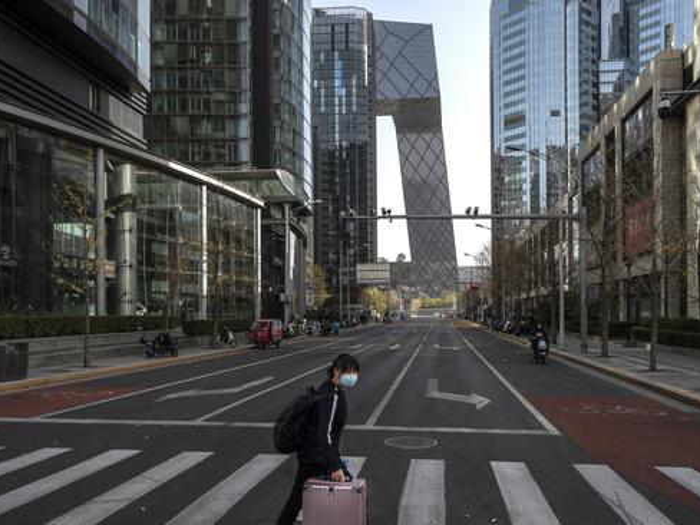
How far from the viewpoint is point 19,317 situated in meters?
26.3

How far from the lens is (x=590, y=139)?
68153 millimetres

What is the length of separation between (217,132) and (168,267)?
38.0m

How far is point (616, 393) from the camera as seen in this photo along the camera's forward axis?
17.5m

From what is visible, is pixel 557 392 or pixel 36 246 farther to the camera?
pixel 36 246

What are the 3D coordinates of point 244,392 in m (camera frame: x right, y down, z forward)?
(-2.62, 3.23, 17.64)

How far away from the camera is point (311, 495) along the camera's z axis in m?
4.96

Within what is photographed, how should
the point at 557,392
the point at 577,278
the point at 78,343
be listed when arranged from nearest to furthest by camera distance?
the point at 557,392, the point at 78,343, the point at 577,278

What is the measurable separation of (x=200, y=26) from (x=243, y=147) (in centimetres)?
1418

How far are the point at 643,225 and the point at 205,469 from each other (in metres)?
28.9

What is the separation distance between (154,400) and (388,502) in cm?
1003

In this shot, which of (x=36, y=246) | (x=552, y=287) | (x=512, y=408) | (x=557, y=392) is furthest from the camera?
(x=552, y=287)

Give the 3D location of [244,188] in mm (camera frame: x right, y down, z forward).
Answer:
(-11118, -7801, 74947)

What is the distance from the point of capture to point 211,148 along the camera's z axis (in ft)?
261

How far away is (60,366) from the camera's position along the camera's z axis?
83.9ft

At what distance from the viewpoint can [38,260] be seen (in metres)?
35.2

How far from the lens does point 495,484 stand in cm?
807

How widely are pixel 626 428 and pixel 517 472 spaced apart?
4496 millimetres

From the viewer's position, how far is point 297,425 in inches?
209

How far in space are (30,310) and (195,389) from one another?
658 inches

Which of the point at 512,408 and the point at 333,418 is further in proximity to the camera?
the point at 512,408

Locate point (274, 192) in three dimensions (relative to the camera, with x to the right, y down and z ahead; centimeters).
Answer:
(-814, -753, 7674)

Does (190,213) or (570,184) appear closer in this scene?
(570,184)
